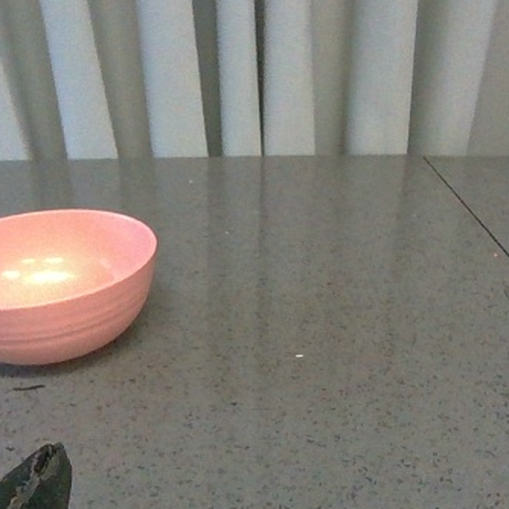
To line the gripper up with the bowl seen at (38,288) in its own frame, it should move 14.8cm to the left and 11.4cm down.
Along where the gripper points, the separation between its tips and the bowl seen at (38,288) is 28.1cm.
